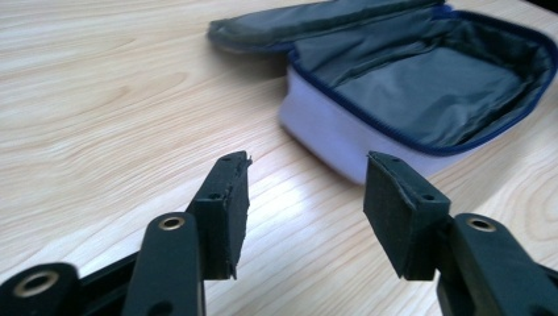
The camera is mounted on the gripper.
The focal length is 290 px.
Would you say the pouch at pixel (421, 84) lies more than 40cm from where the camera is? No.
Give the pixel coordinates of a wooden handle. Not found.
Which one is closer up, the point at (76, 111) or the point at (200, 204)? The point at (200, 204).
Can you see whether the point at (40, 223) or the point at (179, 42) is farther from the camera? The point at (179, 42).
